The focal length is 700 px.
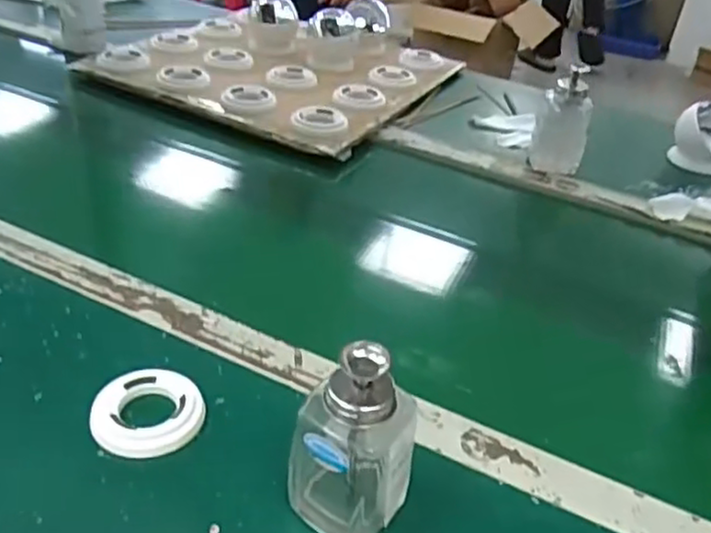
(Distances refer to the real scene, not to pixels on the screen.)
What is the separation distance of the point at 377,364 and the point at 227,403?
16.9 cm

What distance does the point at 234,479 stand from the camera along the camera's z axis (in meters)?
0.445

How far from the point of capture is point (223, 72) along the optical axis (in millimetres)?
1046

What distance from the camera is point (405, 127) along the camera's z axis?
3.209 feet

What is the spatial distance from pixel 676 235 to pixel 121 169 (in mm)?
850

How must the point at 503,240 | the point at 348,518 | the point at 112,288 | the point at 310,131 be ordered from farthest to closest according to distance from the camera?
1. the point at 503,240
2. the point at 310,131
3. the point at 112,288
4. the point at 348,518

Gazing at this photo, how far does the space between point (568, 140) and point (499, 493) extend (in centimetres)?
55.0

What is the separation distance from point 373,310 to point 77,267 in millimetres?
563

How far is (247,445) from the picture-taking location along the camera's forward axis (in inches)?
18.38

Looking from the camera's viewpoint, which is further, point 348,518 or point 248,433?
point 248,433

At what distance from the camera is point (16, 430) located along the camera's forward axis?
18.19 inches

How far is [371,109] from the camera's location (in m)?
0.973

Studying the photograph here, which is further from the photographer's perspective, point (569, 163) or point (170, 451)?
point (569, 163)

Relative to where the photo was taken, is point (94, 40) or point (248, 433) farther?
point (94, 40)

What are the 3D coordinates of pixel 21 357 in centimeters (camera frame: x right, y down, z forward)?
(-24.7, 6.8, 51.8)

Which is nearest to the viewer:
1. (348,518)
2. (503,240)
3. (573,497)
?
(348,518)

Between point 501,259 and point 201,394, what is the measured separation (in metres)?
0.647

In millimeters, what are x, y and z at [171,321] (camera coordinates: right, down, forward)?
(-150, 44, 568)

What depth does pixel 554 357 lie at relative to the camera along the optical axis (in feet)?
3.424

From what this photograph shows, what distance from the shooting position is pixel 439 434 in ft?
1.616

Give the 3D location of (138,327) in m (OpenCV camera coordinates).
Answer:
(-0.172, 0.048, 0.555)

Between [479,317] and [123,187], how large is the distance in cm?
62.8

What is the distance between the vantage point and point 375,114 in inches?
38.12
